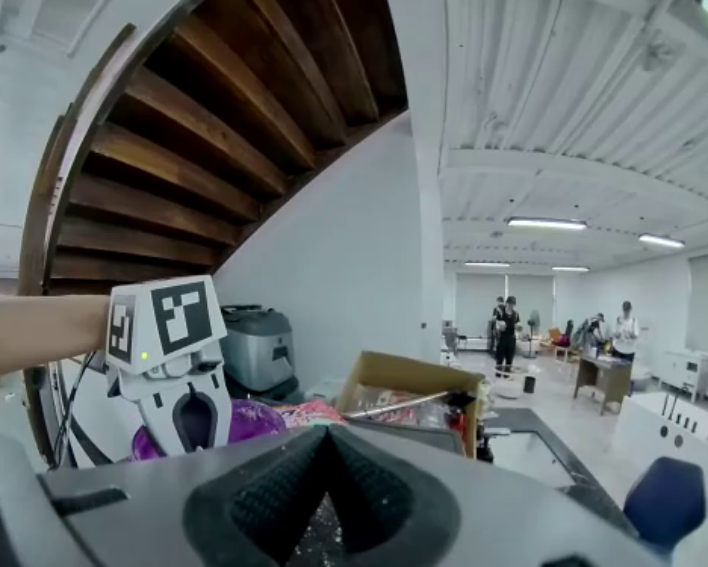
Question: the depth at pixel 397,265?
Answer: Approximately 57.3 inches.

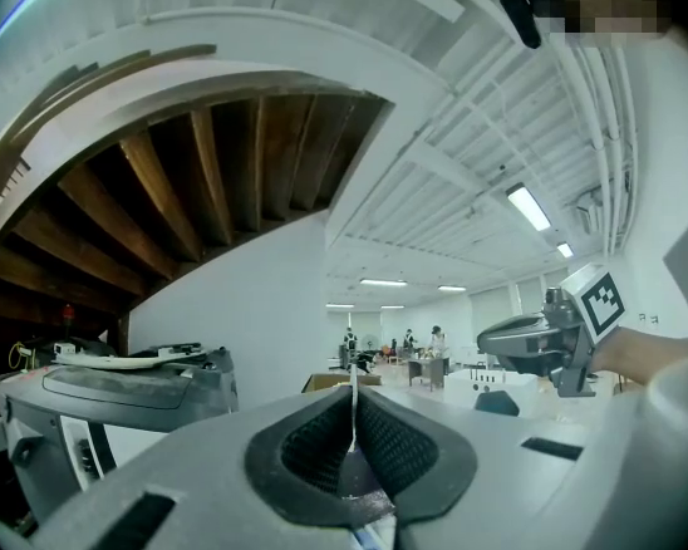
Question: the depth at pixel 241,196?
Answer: Approximately 46.5 inches.

